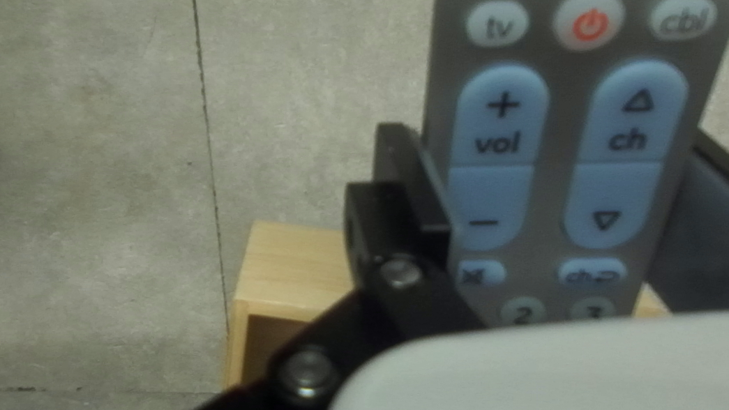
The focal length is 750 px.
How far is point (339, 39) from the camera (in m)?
0.37
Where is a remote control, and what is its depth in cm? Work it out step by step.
Pixel: (579, 28)
Opposite edges: (424, 117), (691, 141)
Apparent size = sqrt((691 - 424)**2 + (141 - 117)**2) = 268 px
Physical size ~ 4.7 cm
Depth = focal length * physical size / apparent size = 750 * 4.7 / 268 = 13.2 cm
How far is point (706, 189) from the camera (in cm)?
13.4
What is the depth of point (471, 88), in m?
0.13
